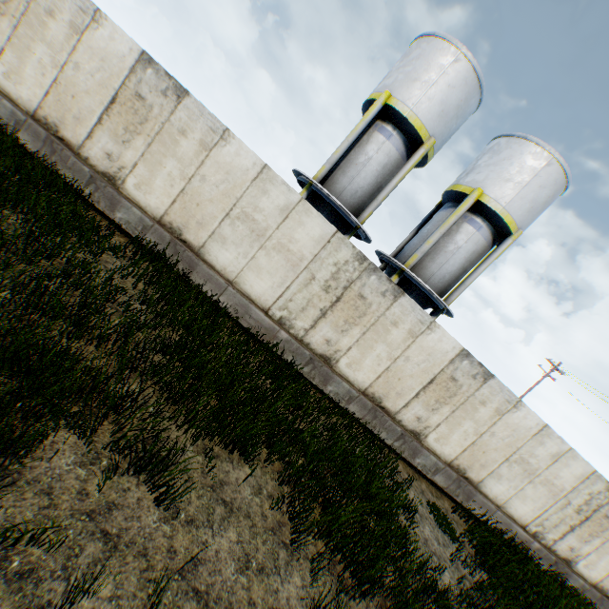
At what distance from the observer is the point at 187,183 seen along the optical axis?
302 inches

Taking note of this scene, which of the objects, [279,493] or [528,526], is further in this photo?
[528,526]

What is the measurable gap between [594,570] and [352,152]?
1788 centimetres

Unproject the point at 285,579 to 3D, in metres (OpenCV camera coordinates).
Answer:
(-0.22, 3.23, 3.57)

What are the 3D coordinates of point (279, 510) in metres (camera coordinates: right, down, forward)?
(-0.36, 2.93, 4.34)

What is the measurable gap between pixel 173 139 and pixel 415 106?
10044 millimetres

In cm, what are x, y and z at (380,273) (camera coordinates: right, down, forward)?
(203, -83, 819)

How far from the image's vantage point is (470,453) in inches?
370

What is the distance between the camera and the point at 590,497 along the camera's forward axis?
976cm

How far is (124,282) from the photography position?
618 centimetres

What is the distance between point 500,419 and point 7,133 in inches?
576

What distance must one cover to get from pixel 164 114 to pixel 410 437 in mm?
10998

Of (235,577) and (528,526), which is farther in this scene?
(528,526)

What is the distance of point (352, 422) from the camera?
28.6 ft

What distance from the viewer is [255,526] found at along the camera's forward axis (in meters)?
3.85

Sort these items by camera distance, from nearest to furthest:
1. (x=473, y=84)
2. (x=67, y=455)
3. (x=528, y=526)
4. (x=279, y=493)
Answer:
1. (x=67, y=455)
2. (x=279, y=493)
3. (x=528, y=526)
4. (x=473, y=84)

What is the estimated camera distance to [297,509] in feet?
14.4

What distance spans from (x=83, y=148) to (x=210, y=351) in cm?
628

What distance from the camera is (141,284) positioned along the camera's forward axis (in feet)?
21.7

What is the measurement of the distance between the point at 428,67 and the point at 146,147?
456 inches

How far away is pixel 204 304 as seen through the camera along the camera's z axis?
7.71 metres

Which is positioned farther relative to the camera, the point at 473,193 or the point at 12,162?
the point at 473,193

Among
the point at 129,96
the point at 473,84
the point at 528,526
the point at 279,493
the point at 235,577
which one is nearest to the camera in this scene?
the point at 235,577
